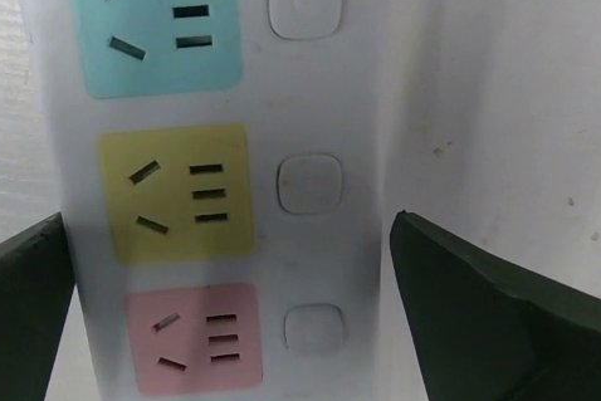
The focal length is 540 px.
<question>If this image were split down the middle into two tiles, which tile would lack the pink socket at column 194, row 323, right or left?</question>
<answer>right</answer>
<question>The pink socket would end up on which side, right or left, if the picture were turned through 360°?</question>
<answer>left</answer>
